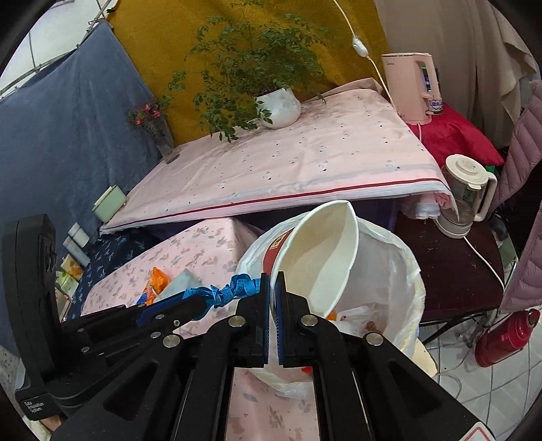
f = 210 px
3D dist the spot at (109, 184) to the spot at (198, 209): 90 centimeters
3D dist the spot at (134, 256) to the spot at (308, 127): 88 centimeters
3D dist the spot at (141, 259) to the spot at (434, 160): 72 centimeters
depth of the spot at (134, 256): 80 centimeters
